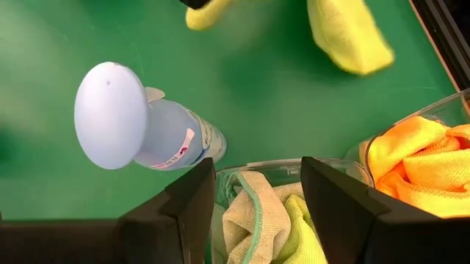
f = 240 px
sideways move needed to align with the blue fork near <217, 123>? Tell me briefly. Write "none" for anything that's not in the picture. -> none
how far from the orange towel are the gripper tips right now
Tell me briefly. Write "none" for anything that's not in the picture. -> About 22.1 cm straight-line.
